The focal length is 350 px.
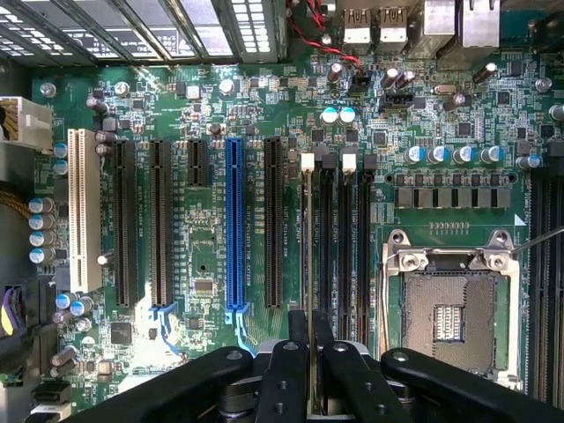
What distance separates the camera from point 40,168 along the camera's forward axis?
0.19 m

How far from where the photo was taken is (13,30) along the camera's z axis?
0.15 meters

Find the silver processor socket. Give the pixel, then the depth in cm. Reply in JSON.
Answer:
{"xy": [449, 304], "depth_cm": 18.8}

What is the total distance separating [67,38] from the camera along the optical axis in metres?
0.16

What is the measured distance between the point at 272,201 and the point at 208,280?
0.187 ft

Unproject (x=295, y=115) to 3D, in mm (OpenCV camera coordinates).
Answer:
(8, -55, 189)

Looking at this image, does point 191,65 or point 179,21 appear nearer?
point 179,21

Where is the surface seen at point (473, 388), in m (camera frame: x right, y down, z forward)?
(0.047, 0.042, 0.084)

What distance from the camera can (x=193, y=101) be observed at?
0.19 meters

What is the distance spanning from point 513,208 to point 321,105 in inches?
4.66

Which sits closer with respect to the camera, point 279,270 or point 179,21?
point 179,21

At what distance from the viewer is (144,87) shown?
191 millimetres

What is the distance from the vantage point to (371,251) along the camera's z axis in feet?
0.62

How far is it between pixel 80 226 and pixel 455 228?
0.654 feet

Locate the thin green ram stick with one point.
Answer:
[307, 265]

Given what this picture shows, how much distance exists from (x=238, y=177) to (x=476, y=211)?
0.13 metres

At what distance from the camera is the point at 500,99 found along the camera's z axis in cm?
18.5

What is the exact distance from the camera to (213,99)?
0.19 metres
